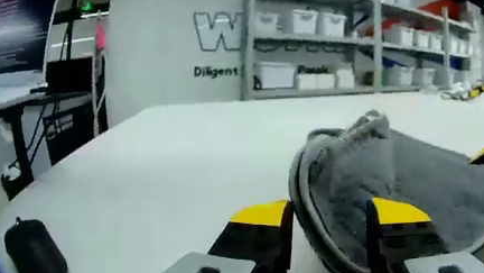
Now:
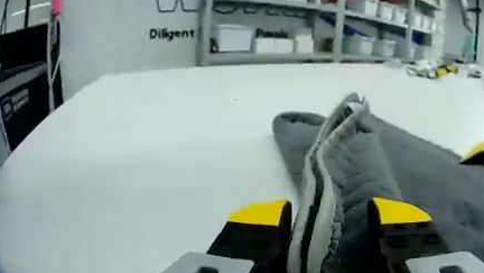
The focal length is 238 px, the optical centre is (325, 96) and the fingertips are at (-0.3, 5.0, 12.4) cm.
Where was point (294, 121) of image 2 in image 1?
[317, 135]
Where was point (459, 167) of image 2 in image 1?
[467, 166]
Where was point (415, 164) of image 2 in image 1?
[423, 166]
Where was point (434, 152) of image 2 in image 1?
[445, 156]
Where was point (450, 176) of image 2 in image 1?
[455, 173]
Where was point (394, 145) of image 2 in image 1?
[407, 151]
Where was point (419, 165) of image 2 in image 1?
[427, 167]
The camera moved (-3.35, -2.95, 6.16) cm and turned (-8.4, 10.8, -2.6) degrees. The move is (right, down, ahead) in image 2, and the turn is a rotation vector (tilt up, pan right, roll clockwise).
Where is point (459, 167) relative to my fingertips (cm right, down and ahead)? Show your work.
Match in image 1: (467, 166)
Lens distortion: significant, but it mostly cancels in the depth
Corrected for the turn = (467, 166) rotated by (8.4, -10.8, 2.6) degrees = (406, 130)
Shift in x = 406 - 459 = -53 px
Pixels from centre = 406 - 325 = 81 px
Depth = (focal length · move right - pixels from centre · move ahead) / shift = (238 · (-3.35) - 81 · 6.16) / (-53) = (-797.3 - 498.96) / (-53) = -1296.26 / (-53) = 24.5 cm
Right of the camera ≈ 16.2 cm
Down from the camera ≈ 8.6 cm
Offset = (right, down, depth) - fingertips = (16.2, 8.6, 24.5) - (-0.3, 5.0, 12.4) = (16.5, 3.6, 12.1) cm
Between the fingers? no
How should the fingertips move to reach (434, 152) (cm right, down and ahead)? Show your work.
Match in image 1: (445, 156)
Lens distortion: too large to triangulate
Estimated depth ≈ 28.7 cm
Right of the camera ≈ 14.5 cm
Down from the camera ≈ 7.3 cm
Offset = (right, down, depth) - fingertips = (14.5, 7.3, 28.7) - (-0.3, 5.0, 12.4) = (14.8, 2.3, 16.3) cm
Between the fingers? no
